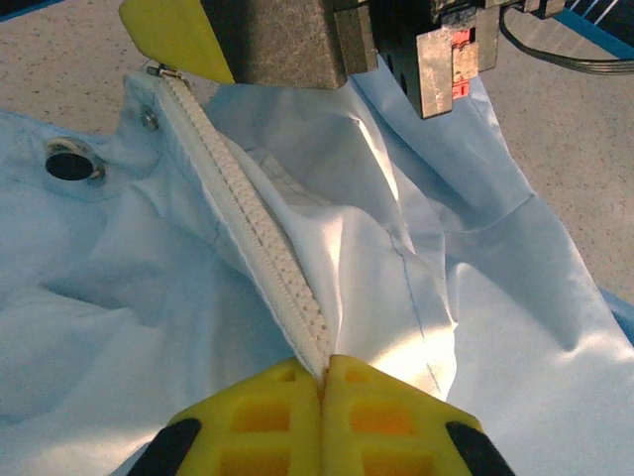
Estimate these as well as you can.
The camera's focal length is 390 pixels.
Tell me if the zipper strip @ column 253, row 229 is beyond 220 mm from the camera. Answer yes or no. No
Okay, the spot at column 354, row 392 versus the spot at column 85, row 213: which one's closer to the camera? The spot at column 354, row 392
How far back from the lens is the spot at column 19, row 239? A rough figure will do. 191 mm
distance from the spot at column 354, row 392 to the zipper strip @ column 253, row 229? A rough figure will do. 43 mm
the spot at column 59, row 237 vs the spot at column 619, row 304, which is further away The spot at column 619, row 304
distance from camera to the spot at column 101, row 459? A rough figure will do. 139 mm
What is the true 3D distance from the spot at column 85, row 213 to the spot at column 59, row 237? A rough figure will do. 17 mm
